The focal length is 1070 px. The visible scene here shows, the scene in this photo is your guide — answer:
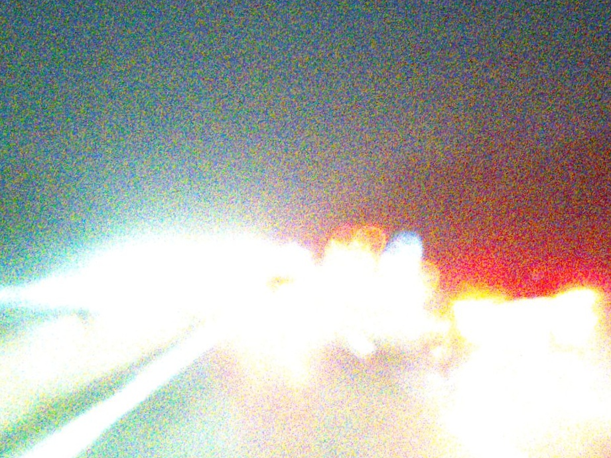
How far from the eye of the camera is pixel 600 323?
42.9 feet

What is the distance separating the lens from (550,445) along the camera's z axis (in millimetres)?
10296

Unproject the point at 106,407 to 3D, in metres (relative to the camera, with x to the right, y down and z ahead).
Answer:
(-2.38, 2.04, 12.78)

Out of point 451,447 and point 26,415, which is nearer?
point 451,447

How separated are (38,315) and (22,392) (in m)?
2.61

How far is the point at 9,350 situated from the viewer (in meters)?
12.0

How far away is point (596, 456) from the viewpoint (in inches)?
378

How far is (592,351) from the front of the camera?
42.6ft

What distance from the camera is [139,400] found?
542 inches

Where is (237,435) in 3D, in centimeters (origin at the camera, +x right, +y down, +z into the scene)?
(-69, 198, 1069)

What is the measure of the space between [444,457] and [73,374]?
7113 millimetres

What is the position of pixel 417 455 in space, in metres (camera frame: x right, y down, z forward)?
(1.00, 1.94, 9.52)

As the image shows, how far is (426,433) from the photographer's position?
36.5 feet

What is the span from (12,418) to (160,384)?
4760 millimetres

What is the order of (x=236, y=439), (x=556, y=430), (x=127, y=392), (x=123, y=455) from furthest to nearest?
(x=127, y=392) > (x=556, y=430) > (x=236, y=439) > (x=123, y=455)

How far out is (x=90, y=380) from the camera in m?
15.7

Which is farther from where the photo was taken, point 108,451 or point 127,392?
point 127,392

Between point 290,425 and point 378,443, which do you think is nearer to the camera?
point 378,443

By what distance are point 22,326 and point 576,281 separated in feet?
23.9

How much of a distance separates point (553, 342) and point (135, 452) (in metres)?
5.72

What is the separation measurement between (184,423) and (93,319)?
692cm

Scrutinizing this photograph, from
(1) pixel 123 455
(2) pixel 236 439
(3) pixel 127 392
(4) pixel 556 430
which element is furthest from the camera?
(3) pixel 127 392

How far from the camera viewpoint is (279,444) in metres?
10.2
